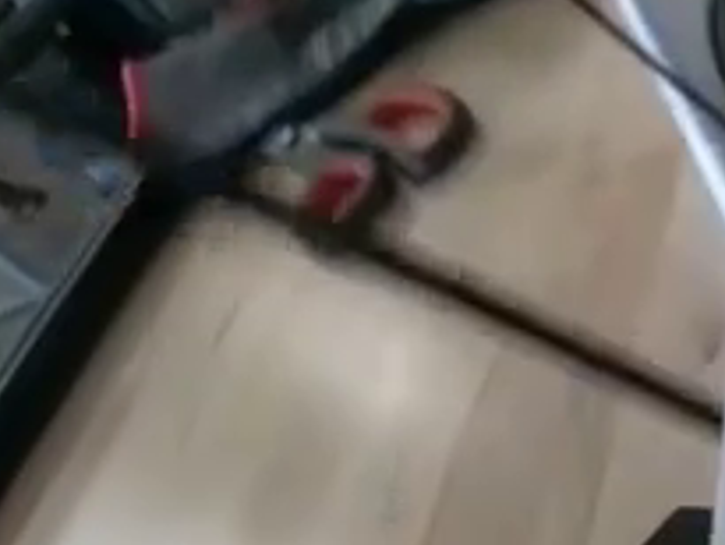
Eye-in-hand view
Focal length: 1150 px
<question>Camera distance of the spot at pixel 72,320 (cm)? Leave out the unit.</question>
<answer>49.8</answer>
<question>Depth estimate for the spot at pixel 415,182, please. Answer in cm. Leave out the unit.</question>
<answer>39.7</answer>
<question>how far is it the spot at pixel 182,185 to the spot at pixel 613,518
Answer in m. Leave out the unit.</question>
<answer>0.347</answer>
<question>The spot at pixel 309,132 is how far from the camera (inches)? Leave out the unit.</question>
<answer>19.1</answer>
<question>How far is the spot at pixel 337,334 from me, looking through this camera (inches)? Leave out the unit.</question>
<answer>14.2</answer>
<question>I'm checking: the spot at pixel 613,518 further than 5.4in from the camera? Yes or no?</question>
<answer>yes</answer>
